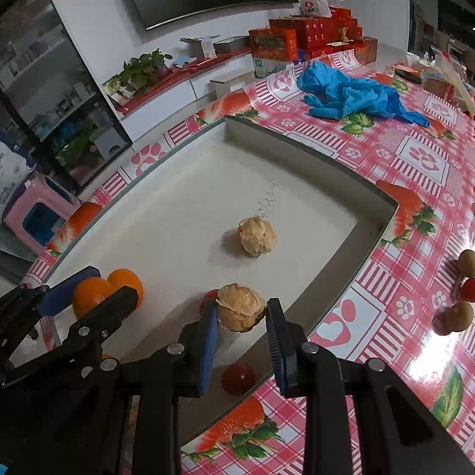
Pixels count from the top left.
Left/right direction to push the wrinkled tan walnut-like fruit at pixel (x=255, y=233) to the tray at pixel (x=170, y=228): left.
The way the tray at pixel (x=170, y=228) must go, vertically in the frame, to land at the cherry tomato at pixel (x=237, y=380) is down.
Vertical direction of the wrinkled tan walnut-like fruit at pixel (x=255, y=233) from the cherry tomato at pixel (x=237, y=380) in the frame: up
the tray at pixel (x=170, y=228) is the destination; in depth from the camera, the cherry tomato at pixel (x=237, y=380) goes farther
